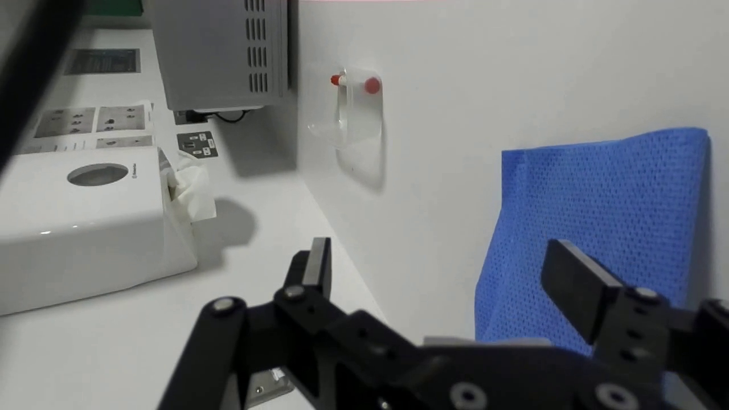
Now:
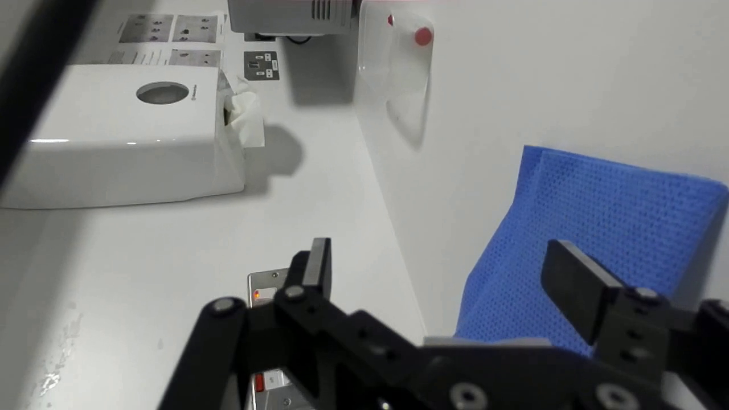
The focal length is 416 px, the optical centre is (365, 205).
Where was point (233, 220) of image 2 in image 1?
[190, 300]
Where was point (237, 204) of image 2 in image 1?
[191, 283]
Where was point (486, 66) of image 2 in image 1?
[444, 94]
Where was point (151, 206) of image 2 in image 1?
[89, 301]
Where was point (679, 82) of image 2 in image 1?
[638, 58]
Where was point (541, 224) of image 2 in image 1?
[539, 214]
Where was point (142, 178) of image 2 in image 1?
[79, 268]
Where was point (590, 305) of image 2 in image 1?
on the gripper
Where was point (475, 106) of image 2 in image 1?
[439, 133]
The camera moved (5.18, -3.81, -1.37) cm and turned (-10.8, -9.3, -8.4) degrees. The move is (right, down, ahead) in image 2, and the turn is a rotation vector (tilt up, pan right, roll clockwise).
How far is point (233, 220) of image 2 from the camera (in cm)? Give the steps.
Same point in image 1: (190, 300)
Lens distortion: small
Without the rotation = (190, 300) rotated by (10.8, 9.3, 8.4) degrees = (262, 198)
Shift in x = 262 − 233 = 29 px
Pixels from centre = 262 − 365 = -103 px
Depth = (focal length × move right − pixels from centre × move ahead) ÷ shift = (416 × 5.18 − (-103) × (-1.37)) ÷ 29 = (2154.88 − 141.11) ÷ 29 = 2013.77 ÷ 29 = 69.4 cm
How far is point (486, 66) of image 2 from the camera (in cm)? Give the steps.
Same point in image 1: (444, 94)
Lens distortion: small
Without the rotation = (444, 94) rotated by (10.8, 9.3, 8.4) degrees = (549, 16)
Shift in x = 549 − 486 = 63 px
Pixels from centre = 549 − 365 = 184 px
Depth = (focal length × move right − pixels from centre × move ahead) ÷ shift = (416 × 5.18 − 184 × (-1.37)) ÷ 63 = (2154.88 − (-252.08)) ÷ 63 = 2406.96 ÷ 63 = 38.2 cm
